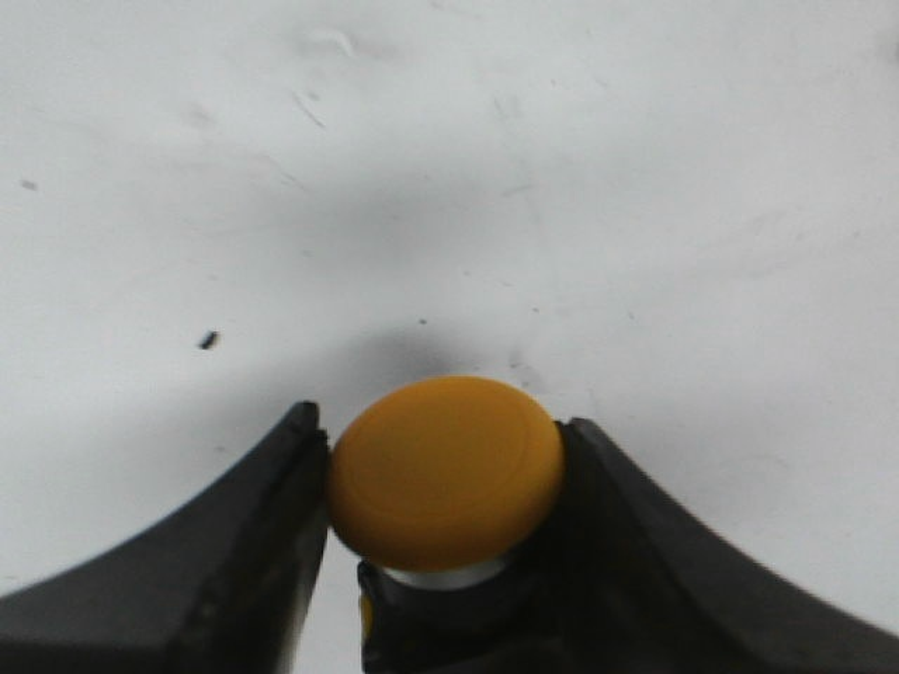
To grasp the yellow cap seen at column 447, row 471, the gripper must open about 4 centimetres.
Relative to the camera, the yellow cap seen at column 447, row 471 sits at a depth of 11 centimetres.
